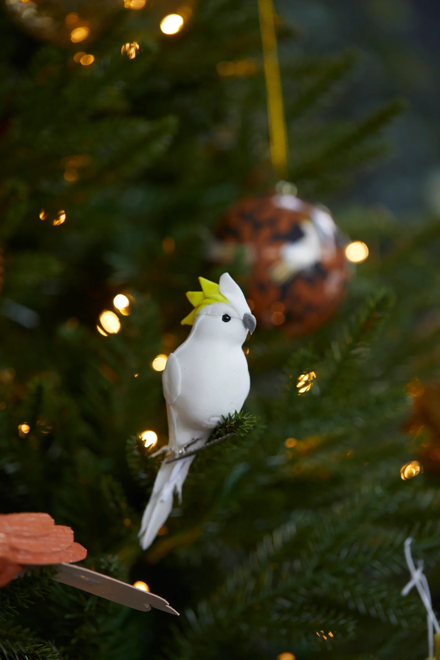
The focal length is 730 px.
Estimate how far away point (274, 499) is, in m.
0.582
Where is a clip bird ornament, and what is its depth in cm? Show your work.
Position in the image: (200, 387)
Endpoints: (146, 548), (233, 280)
Span in the image = √((233 - 146)² + (548 - 280)²) = 282 px
Actual span ≈ 14.6 cm
Depth = focal length · actual span / span in the image = 730 · 14.6 / 282 = 37.8 cm
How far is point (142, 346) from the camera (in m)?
0.537
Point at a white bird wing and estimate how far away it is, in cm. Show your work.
Position in the image: (171, 396)
Endpoints: (171, 353), (172, 449)
Span in the image = √((172 - 171)² + (449 - 353)²) = 96 px
Actual span ≈ 4.9 cm
Depth = focal length · actual span / span in the image = 730 · 4.9 / 96 = 37.3 cm
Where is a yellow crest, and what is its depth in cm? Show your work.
Position in the image: (202, 299)
Endpoints: (181, 324), (216, 284)
Span in the image = √((216 - 181)² + (324 - 284)²) = 53 px
Actual span ≈ 2.9 cm
Depth = focal length · actual span / span in the image = 730 · 2.9 / 53 = 39.9 cm
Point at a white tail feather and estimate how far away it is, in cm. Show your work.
Position in the image: (163, 498)
Endpoints: (141, 546), (182, 458)
Span in the image = √((182 - 141)² + (546 - 458)²) = 97 px
Actual span ≈ 5.2 cm
Depth = focal length · actual span / span in the image = 730 · 5.2 / 97 = 39.1 cm
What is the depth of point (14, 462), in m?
0.502
